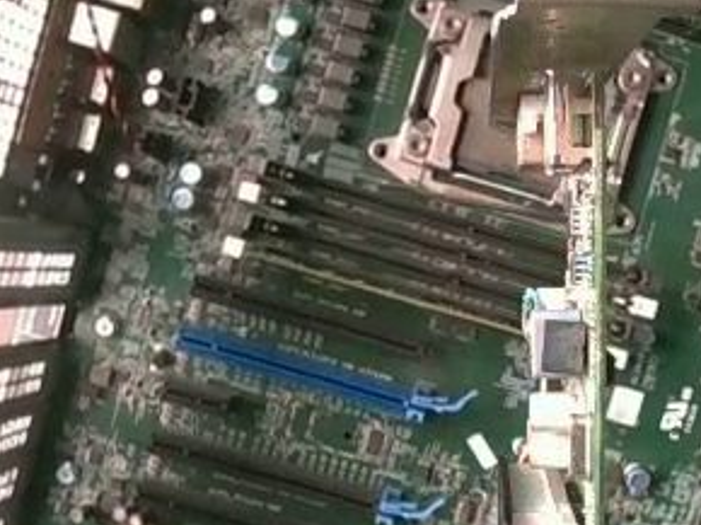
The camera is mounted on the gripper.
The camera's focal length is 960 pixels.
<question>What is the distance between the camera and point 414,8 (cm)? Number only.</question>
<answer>35.9</answer>
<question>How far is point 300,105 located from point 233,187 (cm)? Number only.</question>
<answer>4.0</answer>
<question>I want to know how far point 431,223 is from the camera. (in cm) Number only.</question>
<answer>35.7</answer>
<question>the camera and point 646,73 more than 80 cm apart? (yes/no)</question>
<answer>No</answer>
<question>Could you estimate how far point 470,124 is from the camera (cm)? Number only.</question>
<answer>35.4</answer>
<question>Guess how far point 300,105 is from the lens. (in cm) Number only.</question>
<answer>36.6</answer>
